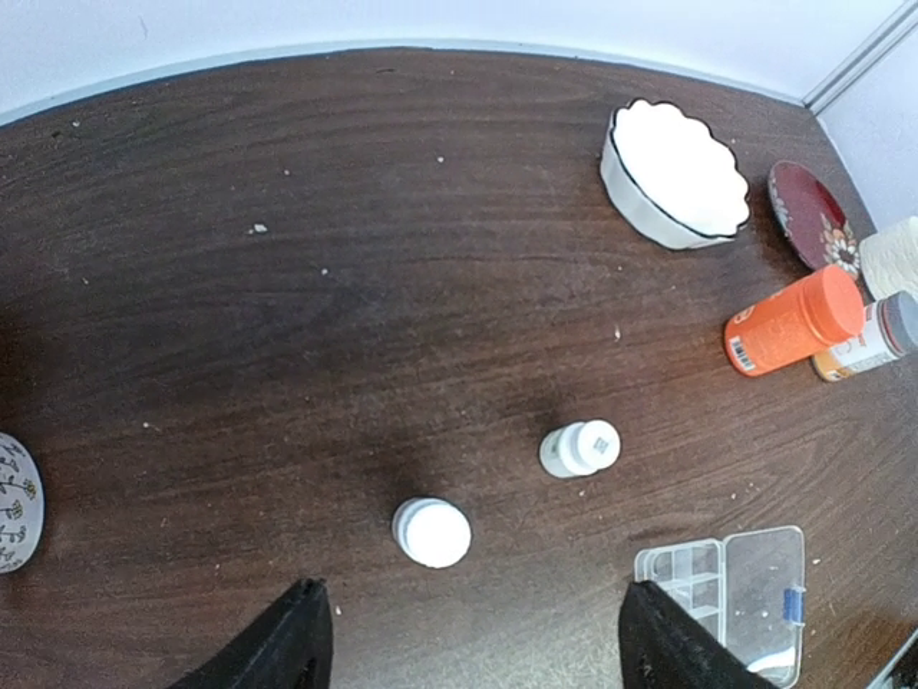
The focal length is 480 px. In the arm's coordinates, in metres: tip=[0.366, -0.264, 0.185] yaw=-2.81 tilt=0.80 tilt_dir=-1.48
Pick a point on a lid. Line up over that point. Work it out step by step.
Lid: pixel (834, 294)
Where the gripper would land: (409, 562)
Offset right in the image ≈ 0.256 m
Offset up in the image ≈ 0.145 m
Image right, in the arm's axes = (cos(yaw), sin(yaw)) = (cos(-2.81), sin(-2.81)) = (-0.946, -0.326)
Image up, in the arm's axes = (-sin(yaw), cos(yaw)) = (0.326, -0.946)
Move = offset right * image right + offset up * image up = 0.256 * (-0.946, -0.326) + 0.145 * (0.326, -0.946) = (-0.195, -0.221) m
Target = tip + move = (0.366, -0.264) + (-0.195, -0.221) = (0.171, -0.485) m
Distance to move = sqrt((-0.195)^2 + (-0.221)^2) = 0.295 m
Lined up already (within 0.02 m)? 0.295 >= 0.02, so no
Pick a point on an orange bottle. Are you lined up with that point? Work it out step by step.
Orange bottle: pixel (814, 315)
Where the gripper would land: (409, 562)
Offset right in the image ≈ 0.246 m
Offset up in the image ≈ 0.135 m
Image right, in the arm's axes = (cos(yaw), sin(yaw)) = (cos(-2.81), sin(-2.81)) = (-0.946, -0.326)
Image up, in the arm's axes = (-sin(yaw), cos(yaw)) = (0.326, -0.946)
Move = offset right * image right + offset up * image up = 0.246 * (-0.946, -0.326) + 0.135 * (0.326, -0.946) = (-0.189, -0.208) m
Target = tip + move = (0.366, -0.264) + (-0.189, -0.208) = (0.177, -0.472) m
Distance to move = sqrt((-0.189)^2 + (-0.208)^2) = 0.281 m
Lined up (within 0.02 m)? 0.281 >= 0.02, so no
